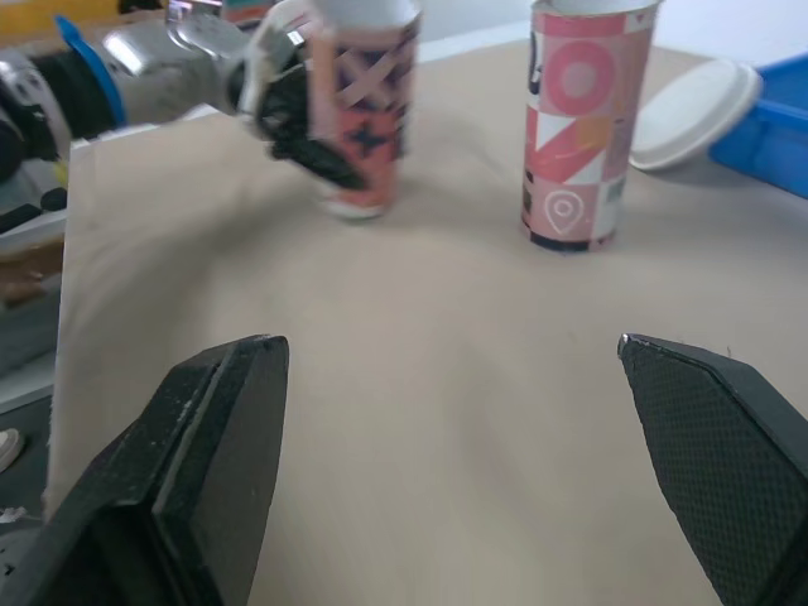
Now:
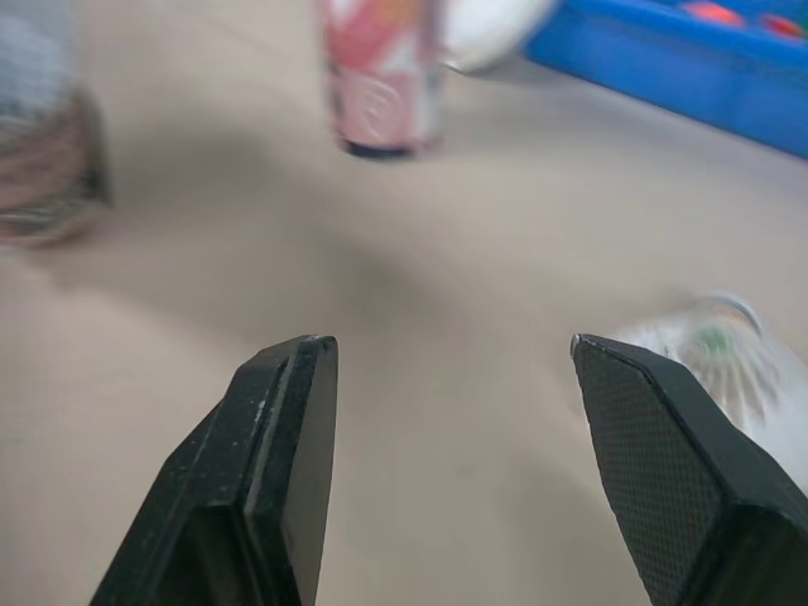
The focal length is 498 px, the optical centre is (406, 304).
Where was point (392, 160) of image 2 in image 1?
[568, 252]
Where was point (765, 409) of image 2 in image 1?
out of view
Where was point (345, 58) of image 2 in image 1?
[540, 171]
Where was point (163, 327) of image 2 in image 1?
[381, 371]
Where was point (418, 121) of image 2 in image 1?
[596, 222]
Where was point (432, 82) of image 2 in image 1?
[613, 190]
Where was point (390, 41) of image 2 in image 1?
[581, 160]
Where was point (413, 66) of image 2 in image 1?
[598, 178]
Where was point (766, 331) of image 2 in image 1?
out of view
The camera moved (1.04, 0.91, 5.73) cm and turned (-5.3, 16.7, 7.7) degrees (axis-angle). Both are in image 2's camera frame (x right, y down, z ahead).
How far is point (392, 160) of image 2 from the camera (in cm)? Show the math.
Same point in image 1: (568, 252)
Lens distortion: small
Corrected for the turn = (568, 252) rotated by (5.3, -16.7, -7.7) degrees = (408, 197)
Parallax in y = 197 - 160 = 37 px
Pixels from centre = 197 - 304 = -107 px
Depth = (focal length * move down - pixels from centre * move ahead) / parallax = (498 * 0.91 - (-107) * 5.73) / 37 = (453.18 - (-613.11)) / 37 = 1066.29 / 37 = 28.8 cm
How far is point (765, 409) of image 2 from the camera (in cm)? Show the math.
Same point in image 1: out of view, so can't triangulate
Depth by eye ≈ 17.1 cm
